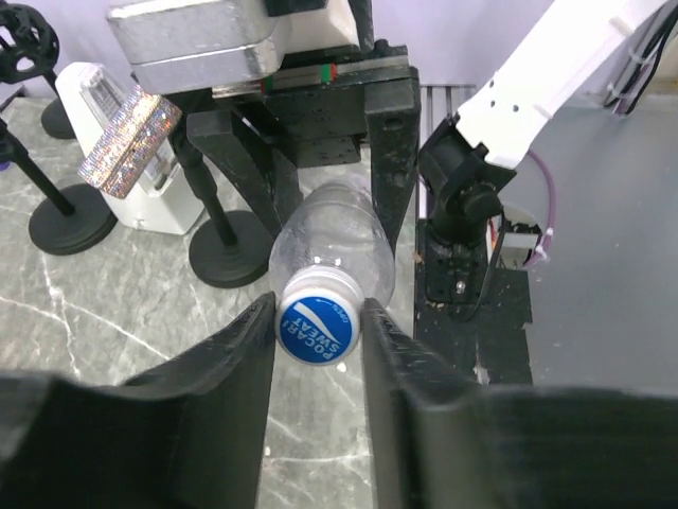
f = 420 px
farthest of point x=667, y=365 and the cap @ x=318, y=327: point x=667, y=365
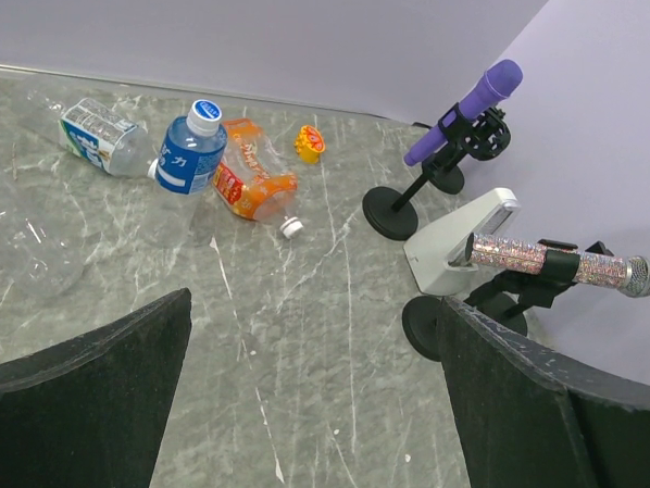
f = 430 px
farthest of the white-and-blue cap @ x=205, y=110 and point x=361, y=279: point x=361, y=279
